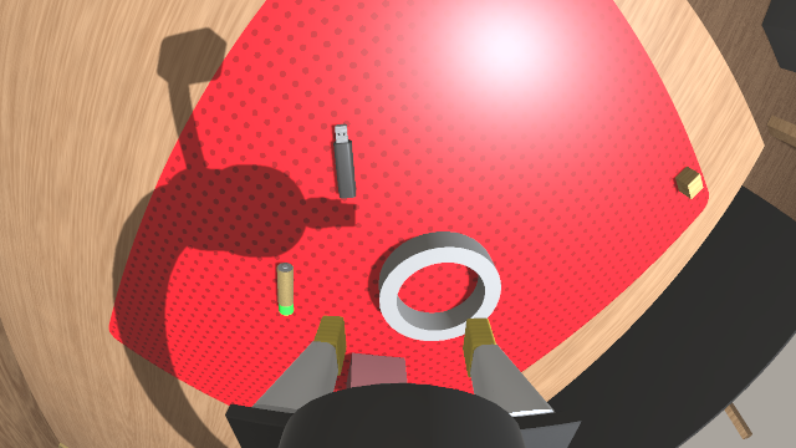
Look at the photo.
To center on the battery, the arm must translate left.
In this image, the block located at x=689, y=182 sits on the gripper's right.
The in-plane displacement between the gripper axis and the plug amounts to 0.04 metres to the left and 0.05 metres up.
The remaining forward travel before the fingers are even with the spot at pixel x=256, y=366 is 0.15 metres.
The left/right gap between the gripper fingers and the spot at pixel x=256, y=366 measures 0.17 metres to the left.
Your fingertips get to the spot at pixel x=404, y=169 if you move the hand 0.00 metres to the left, 0.04 metres up and 0.14 metres forward.
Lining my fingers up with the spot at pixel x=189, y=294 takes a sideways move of 0.21 metres to the left.
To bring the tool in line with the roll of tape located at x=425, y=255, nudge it right.
